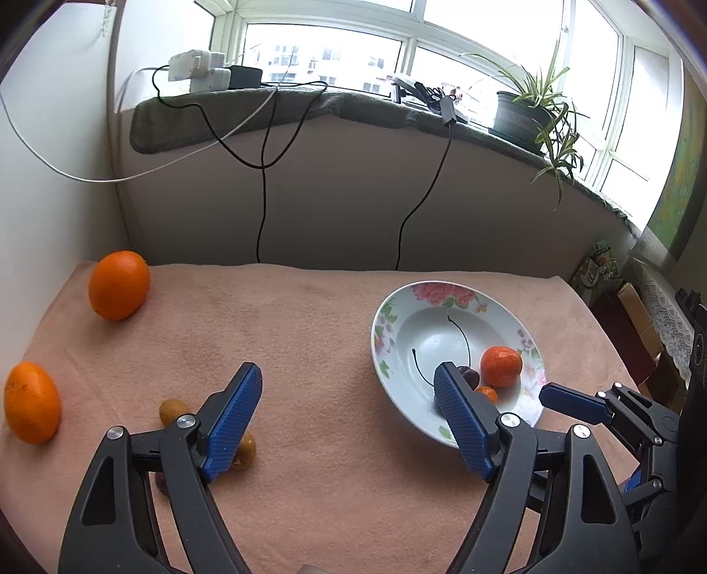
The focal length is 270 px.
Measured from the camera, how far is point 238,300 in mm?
252

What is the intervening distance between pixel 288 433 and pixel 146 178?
41.6cm

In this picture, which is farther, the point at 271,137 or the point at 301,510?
the point at 271,137

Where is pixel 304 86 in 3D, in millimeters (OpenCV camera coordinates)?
(-68, -318, 323)

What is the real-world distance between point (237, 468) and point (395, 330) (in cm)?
16.8

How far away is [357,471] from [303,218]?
35.1 cm

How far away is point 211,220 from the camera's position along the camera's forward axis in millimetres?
377

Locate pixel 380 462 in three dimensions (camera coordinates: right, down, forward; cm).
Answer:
(2.3, 11.9, 16.4)

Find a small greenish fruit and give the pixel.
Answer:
(172, 411)

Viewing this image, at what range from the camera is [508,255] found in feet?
1.786

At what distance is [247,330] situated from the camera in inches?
9.05

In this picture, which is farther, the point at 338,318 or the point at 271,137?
the point at 271,137

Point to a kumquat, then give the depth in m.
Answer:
(245,451), 0.140 m

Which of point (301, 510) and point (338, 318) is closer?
point (301, 510)

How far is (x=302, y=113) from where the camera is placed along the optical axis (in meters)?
0.299

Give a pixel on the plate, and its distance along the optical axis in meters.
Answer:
(380,336), 0.215 meters

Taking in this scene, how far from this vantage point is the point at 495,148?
371 mm

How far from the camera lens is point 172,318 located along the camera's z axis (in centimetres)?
22.0

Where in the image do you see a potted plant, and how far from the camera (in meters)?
(526, 115), 0.371 meters

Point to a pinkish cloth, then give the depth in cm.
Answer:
(309, 318), 25.4 cm

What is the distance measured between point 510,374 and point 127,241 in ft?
1.944

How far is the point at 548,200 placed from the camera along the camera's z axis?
0.455 metres
